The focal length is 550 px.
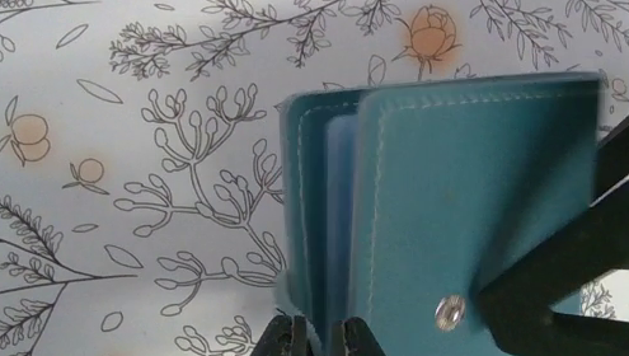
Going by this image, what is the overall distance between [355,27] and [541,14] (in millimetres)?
71

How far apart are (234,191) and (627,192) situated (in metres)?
0.102

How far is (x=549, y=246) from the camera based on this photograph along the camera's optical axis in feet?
0.360

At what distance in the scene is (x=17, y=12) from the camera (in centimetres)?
15.5

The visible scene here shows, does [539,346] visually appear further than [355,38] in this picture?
No

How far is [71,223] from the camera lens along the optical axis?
0.151 metres

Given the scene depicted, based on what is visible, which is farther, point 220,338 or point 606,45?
point 606,45

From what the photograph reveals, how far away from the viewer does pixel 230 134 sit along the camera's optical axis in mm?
164

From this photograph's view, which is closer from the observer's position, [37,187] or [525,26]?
[37,187]

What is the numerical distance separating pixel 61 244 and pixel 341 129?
0.291ft

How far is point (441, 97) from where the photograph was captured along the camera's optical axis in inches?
4.15

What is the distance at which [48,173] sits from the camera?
15.1 cm

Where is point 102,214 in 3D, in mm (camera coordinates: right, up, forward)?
(-59, -10, 153)

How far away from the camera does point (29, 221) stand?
149mm

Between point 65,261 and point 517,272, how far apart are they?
0.377 ft

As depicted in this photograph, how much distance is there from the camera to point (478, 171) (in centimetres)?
11.4

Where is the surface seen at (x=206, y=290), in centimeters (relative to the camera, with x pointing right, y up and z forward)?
(-3.1, -3.1, 15.7)

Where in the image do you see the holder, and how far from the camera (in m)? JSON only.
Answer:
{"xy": [480, 202], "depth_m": 0.118}
